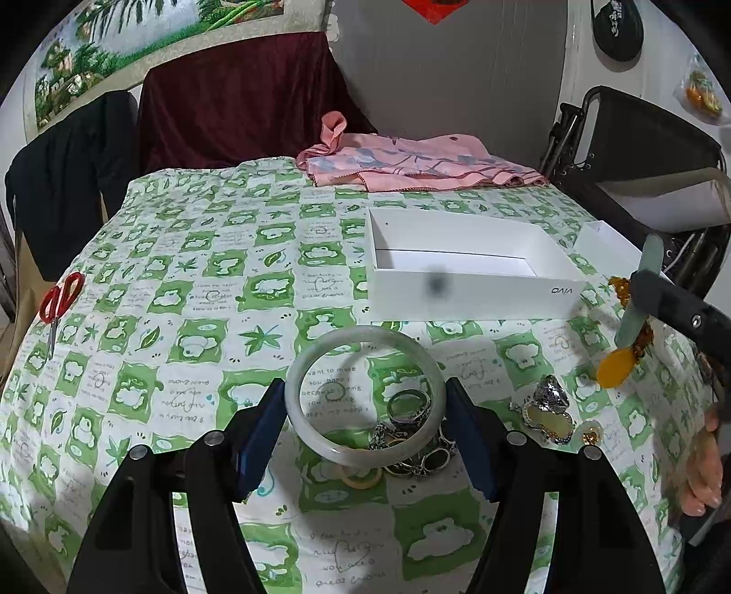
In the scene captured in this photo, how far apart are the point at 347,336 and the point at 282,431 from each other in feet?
0.21

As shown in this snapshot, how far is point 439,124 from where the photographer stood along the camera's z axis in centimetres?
67.0

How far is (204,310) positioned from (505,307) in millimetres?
235

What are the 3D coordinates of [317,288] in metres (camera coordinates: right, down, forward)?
(-0.039, -0.018, 0.224)

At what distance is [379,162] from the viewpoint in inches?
17.01

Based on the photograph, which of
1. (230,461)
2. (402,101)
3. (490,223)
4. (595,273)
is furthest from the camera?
(402,101)

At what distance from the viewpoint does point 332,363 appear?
17.4 cm

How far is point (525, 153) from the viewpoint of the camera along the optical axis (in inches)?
28.96

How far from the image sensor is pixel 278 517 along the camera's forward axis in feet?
0.34

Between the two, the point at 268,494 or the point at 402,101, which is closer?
the point at 268,494

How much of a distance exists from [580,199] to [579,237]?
41.8 cm

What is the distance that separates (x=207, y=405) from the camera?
0.14m

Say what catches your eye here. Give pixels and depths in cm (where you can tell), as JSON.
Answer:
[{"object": "worktop", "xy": [192, 283], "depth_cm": 22.0}, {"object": "pale bangle", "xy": [365, 392]}]

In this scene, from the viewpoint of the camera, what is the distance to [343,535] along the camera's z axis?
0.10 metres

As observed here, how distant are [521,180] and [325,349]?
1.841ft

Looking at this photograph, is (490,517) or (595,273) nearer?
(490,517)

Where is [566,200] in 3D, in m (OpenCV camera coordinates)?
(0.439, -0.243, 0.469)

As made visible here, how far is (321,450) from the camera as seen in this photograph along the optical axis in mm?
95
